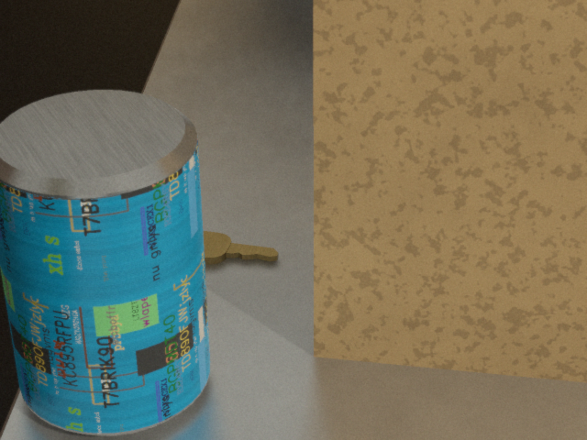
> What is the depth value of the point at (99, 347) in m?
0.438 m
> I'd like the distance from the camera to the key at (226, 248). Answer in m.
0.565 m
> So which is further, the can at (104, 259) or the point at (210, 203)?
the point at (210, 203)
